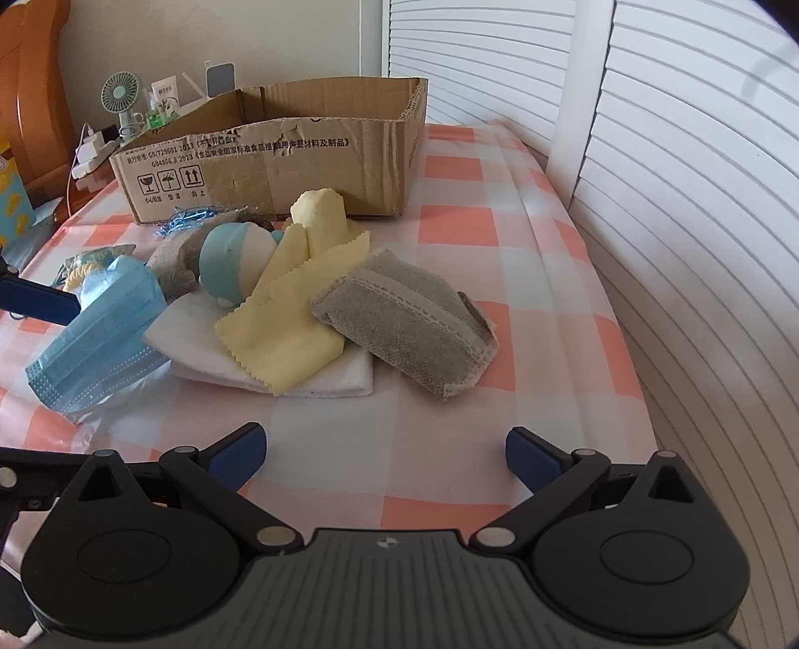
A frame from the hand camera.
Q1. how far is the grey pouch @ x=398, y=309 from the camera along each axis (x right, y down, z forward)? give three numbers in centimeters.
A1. [0.4, -1.5, 17.1]

